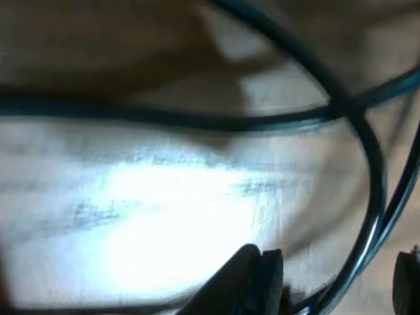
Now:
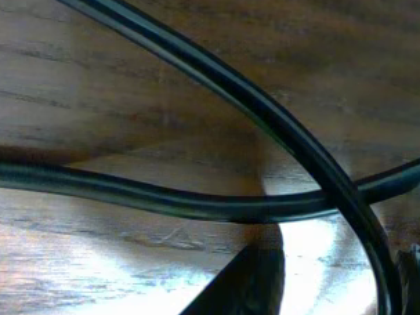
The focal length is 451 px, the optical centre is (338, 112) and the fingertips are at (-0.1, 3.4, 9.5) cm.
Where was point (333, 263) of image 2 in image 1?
[320, 170]
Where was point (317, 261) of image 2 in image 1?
[306, 170]
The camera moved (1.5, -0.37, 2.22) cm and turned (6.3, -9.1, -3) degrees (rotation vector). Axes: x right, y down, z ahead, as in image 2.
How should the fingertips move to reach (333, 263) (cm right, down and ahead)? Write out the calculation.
Same point in image 1: (320, 170)
Lens distortion: small
Without the rotation = (320, 170) rotated by (-6.3, 9.1, 3) degrees = (388, 223)
Parallax in x = 388 − 333 = 55 px
Pixels from centre = 388 − 338 = 50 px
Depth = (focal length × move right − pixels from centre × move ahead) / parallax = (451 × 1.5 − 50 × 2.22) / 55 = (676.5 − 111) / 55 = 565.5 / 55 = 10.3 cm
Right of the camera = (x − centre x) × depth / focal length = (333 − 338) × 10.3 / 451 = -0.1 cm
Down from the camera = (y − centre y) × depth / focal length = (263 − 112) × 10.3 / 451 = 3.4 cm
From the fingertips = (right, down, depth) − fingertips = (-0.1, 3.4, 10.3) − (-0.1, 3.4, 9.5) = (0.0, 0.0, 0.8) cm
Between the fingers? maybe
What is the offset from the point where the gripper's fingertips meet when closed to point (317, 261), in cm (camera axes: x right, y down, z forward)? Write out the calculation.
Same point in image 1: (306, 170)
Lens distortion: small
Without the rotation = (306, 170) rotated by (-6.3, 9.1, 3) degrees = (374, 222)
Parallax in x = 374 − 317 = 57 px
Pixels from centre = 374 − 338 = 36 px
Depth = (focal length × move right − pixels from centre × move ahead) / parallax = (451 × 1.5 − 36 × 2.22) / 57 = (676.5 − 79.92) / 57 = 596.58 / 57 = 10.5 cm
Right of the camera = (x − centre x) × depth / focal length = (317 − 338) × 10.5 / 451 = -0.5 cm
Down from the camera = (y − centre y) × depth / focal length = (261 − 112) × 10.5 / 451 = 3.5 cm
From the fingertips = (right, down, depth) − fingertips = (-0.5, 3.5, 10.5) − (-0.1, 3.4, 9.5) = (-0.4, 0.1, 1.0) cm
Between the fingers? maybe
